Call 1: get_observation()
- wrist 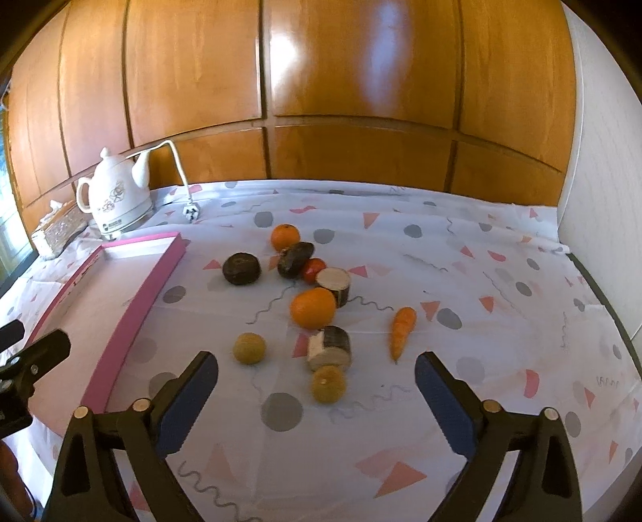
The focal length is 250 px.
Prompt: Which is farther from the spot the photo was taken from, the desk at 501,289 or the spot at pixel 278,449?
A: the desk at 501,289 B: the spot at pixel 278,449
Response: A: the desk at 501,289

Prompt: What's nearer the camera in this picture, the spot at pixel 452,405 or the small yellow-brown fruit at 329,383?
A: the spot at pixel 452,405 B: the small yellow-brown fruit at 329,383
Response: A: the spot at pixel 452,405

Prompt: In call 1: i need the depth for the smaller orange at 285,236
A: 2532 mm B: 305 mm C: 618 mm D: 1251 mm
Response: B: 305 mm

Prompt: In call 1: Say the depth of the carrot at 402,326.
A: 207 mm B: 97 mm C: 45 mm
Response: A: 207 mm

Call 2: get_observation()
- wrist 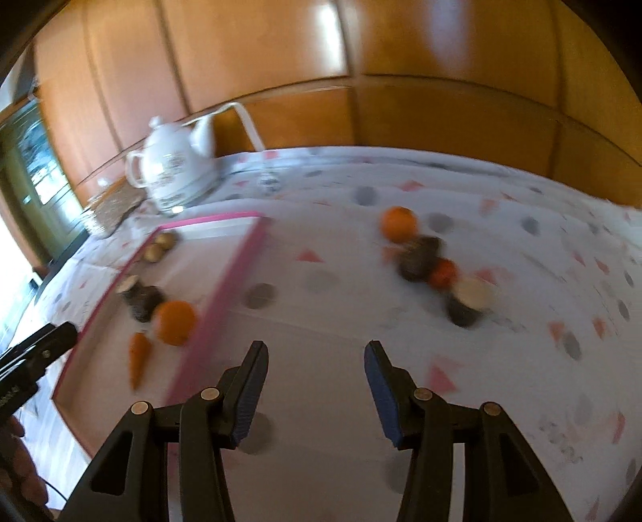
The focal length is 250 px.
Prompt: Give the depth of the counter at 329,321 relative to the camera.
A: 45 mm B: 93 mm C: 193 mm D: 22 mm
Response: C: 193 mm

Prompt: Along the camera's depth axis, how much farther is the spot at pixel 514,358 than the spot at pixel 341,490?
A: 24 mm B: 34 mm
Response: B: 34 mm

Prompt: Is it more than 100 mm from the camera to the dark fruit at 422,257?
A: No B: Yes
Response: B: Yes

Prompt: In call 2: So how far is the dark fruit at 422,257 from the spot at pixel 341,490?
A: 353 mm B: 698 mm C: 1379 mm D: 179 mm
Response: D: 179 mm

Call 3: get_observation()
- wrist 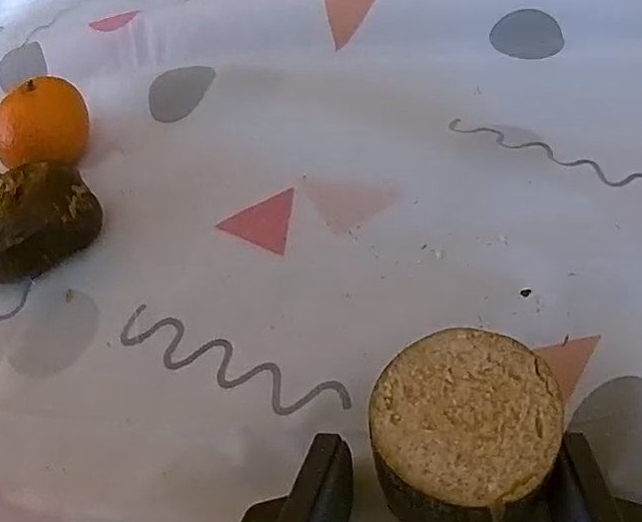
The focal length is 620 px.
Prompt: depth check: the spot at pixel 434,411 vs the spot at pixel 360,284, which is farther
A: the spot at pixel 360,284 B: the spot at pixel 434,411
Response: A: the spot at pixel 360,284

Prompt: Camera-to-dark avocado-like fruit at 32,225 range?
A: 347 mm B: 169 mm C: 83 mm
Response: B: 169 mm

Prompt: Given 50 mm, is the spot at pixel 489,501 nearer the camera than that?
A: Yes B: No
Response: B: No

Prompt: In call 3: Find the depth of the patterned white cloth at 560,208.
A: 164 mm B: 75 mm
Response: A: 164 mm

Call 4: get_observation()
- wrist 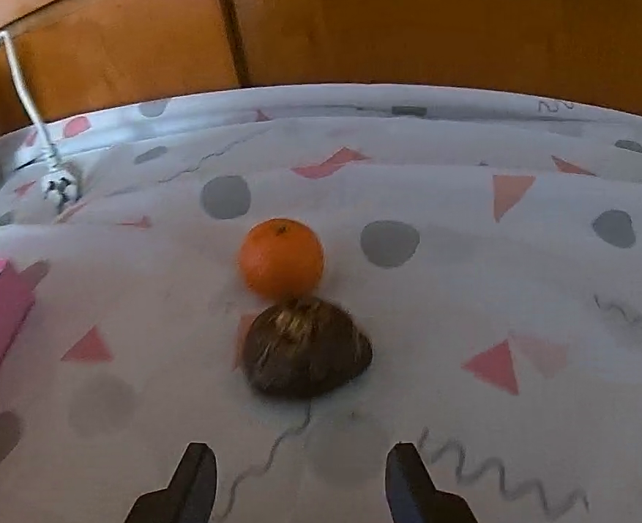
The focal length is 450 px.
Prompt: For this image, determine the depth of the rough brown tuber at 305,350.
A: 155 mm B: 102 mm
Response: A: 155 mm

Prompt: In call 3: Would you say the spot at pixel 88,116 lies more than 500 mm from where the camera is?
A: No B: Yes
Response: A: No

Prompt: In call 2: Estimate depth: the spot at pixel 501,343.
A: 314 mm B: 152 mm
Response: B: 152 mm

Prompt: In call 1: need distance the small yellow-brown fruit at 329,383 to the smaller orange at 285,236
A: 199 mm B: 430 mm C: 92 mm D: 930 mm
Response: A: 199 mm

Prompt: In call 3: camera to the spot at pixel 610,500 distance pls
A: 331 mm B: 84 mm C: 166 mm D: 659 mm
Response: B: 84 mm

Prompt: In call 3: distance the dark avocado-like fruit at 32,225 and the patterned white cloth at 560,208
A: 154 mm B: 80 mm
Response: A: 154 mm

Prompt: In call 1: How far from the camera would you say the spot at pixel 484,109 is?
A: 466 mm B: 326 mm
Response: B: 326 mm

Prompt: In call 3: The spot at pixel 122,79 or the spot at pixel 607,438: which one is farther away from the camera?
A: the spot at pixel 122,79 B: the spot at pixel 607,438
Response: A: the spot at pixel 122,79

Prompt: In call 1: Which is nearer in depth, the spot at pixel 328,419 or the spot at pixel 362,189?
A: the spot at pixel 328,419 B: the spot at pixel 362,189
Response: A: the spot at pixel 328,419

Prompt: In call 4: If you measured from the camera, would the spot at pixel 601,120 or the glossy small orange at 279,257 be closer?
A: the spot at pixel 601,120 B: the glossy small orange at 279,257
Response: B: the glossy small orange at 279,257

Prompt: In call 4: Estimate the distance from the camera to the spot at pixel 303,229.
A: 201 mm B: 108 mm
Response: A: 201 mm

